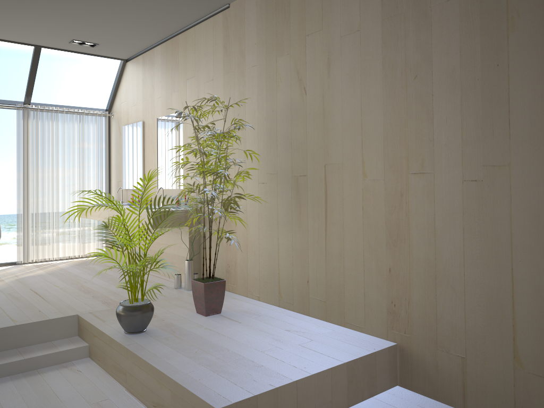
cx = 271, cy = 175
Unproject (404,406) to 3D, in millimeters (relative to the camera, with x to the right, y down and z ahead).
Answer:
(762, 1330, 2716)

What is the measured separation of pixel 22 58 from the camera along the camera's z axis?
50.1ft

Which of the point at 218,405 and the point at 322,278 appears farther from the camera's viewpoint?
the point at 322,278

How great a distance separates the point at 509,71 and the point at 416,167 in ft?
2.46

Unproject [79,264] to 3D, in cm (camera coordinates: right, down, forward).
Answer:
(-253, 116, 617)

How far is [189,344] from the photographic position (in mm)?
3024

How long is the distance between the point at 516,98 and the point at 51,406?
123 inches

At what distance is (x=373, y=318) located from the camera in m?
3.15

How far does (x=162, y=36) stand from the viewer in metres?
5.47

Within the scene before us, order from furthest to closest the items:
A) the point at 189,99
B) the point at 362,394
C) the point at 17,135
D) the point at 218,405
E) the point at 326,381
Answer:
the point at 17,135 > the point at 189,99 > the point at 362,394 > the point at 326,381 > the point at 218,405

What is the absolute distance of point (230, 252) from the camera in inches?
176

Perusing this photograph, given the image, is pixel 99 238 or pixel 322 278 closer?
pixel 322 278

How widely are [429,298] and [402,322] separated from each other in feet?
0.89

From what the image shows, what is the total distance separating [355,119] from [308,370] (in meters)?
1.66

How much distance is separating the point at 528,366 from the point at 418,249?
32.4 inches

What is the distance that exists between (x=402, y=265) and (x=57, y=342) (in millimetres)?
2637

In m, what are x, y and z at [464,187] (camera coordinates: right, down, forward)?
(1.08, 0.06, 2.66)

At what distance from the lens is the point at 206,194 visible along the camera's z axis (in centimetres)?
373

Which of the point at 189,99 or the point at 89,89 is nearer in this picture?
the point at 189,99

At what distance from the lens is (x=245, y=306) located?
12.9ft

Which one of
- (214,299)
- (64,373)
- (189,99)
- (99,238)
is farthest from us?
(99,238)

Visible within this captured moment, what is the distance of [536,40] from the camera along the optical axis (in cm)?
236

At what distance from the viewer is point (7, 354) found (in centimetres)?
336
